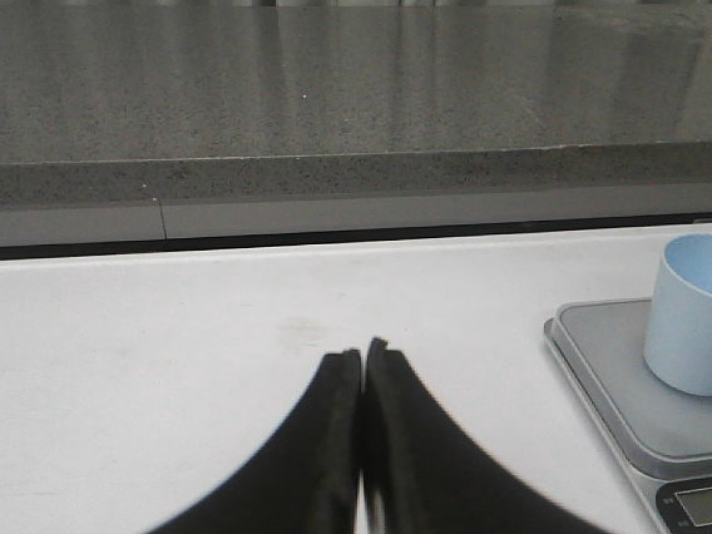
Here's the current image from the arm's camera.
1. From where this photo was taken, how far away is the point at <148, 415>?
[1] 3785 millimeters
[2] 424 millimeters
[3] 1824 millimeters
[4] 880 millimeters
2
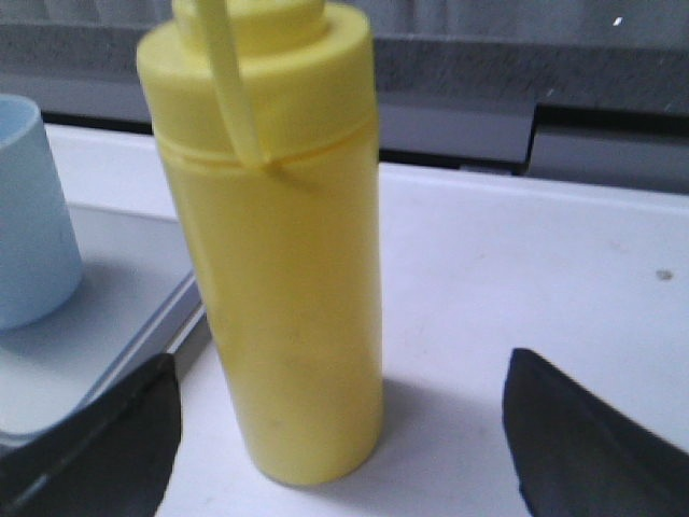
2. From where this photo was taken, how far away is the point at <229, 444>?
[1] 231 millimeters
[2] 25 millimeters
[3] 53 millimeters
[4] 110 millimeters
1
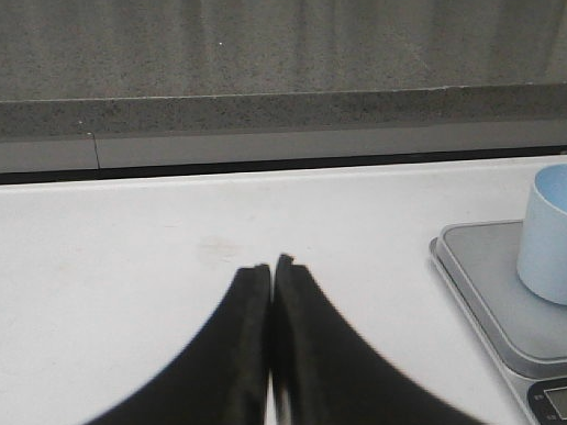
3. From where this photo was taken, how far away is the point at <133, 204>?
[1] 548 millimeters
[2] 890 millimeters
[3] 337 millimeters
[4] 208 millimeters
1
